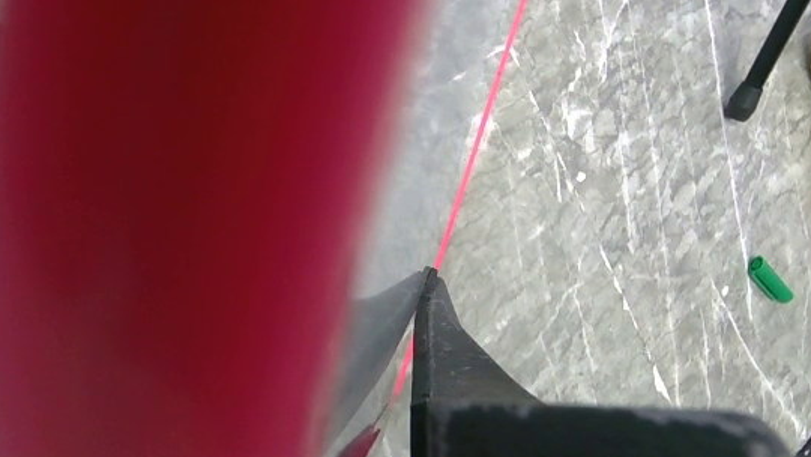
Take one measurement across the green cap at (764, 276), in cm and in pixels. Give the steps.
Physical span ~ 4.1 cm
Opposite edges: (750, 260), (786, 301)
Span in the image = sqrt((786 - 750)**2 + (301 - 260)**2) = 55 px
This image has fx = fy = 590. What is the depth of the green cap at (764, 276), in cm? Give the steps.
Depth = focal length * physical span / span in the image = 590 * 4.1 / 55 = 44.0 cm
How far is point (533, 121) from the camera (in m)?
0.348
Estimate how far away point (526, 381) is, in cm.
32.6
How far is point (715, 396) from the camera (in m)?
0.388
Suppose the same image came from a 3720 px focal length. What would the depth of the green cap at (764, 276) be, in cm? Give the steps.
Depth = focal length * physical span / span in the image = 3720 * 4.1 / 55 = 277.3 cm
